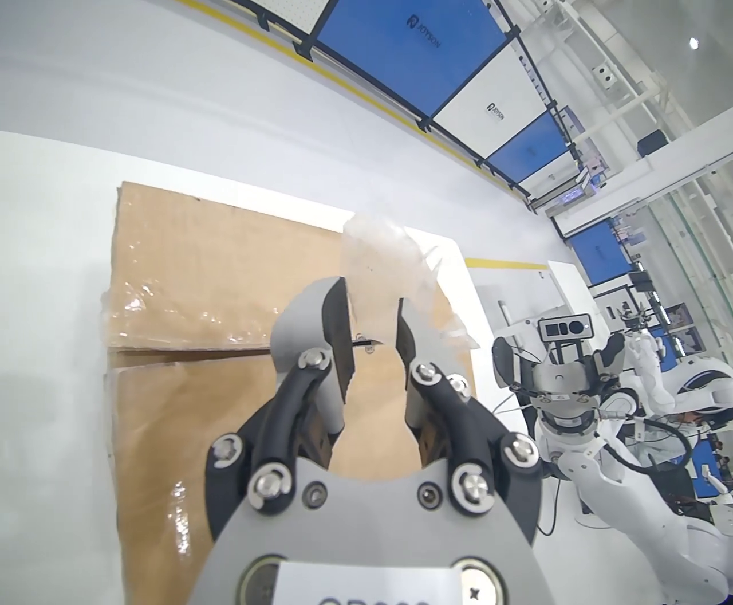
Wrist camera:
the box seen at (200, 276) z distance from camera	17 cm.
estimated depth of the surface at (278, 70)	160 cm.
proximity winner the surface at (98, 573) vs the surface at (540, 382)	The surface at (98, 573).
